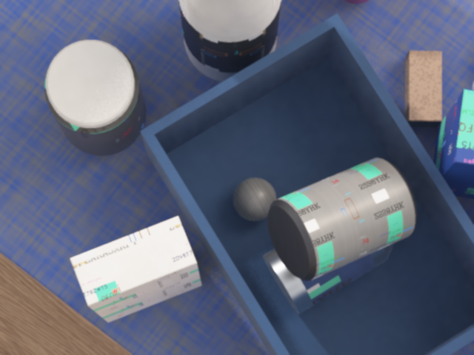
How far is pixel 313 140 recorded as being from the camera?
1445mm

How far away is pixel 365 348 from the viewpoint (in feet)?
4.639

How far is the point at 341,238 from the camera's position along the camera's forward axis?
1284 mm

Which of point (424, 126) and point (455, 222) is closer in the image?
point (455, 222)

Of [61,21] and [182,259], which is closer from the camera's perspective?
[182,259]

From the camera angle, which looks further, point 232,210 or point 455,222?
point 232,210

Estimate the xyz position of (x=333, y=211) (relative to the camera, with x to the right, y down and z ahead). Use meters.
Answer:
(0.080, 0.029, 1.283)

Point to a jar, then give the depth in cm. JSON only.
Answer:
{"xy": [95, 97], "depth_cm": 131.3}

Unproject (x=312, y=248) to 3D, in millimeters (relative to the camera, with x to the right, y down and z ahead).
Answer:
(62, 58, 1273)

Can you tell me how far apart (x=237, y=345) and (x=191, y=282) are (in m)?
0.095

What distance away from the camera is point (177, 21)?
1.466m

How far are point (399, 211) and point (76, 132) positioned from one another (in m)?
0.286

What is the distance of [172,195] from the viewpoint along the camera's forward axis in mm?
1431

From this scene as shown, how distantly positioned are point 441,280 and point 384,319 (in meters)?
0.063

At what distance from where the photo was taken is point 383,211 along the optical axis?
1.298 metres

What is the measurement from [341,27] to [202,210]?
22.2 cm

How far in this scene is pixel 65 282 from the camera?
4.679ft

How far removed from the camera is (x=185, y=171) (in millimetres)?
1440
